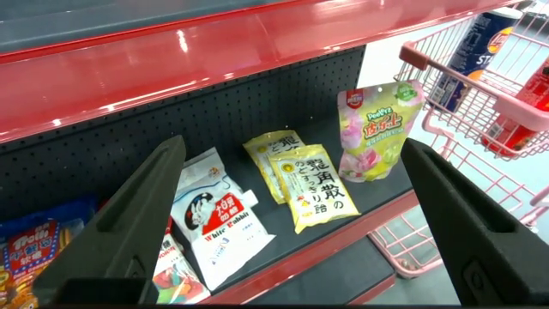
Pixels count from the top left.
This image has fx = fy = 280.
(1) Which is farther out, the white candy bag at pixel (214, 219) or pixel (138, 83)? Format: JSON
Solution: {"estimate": "white candy bag at pixel (214, 219)"}
